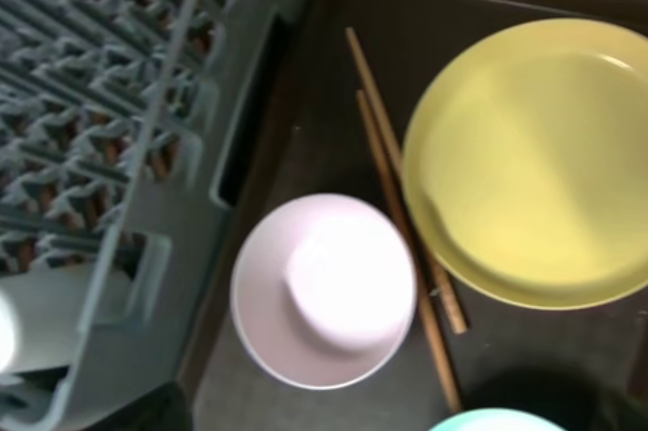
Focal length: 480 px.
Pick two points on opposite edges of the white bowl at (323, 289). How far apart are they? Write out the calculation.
Real span ≈ 12.0 cm
Edges: (324, 194), (324, 389)
Span in the image = 389 - 194 = 195 px
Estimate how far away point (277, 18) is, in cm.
35.6
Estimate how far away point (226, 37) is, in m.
0.319
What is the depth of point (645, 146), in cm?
29.7
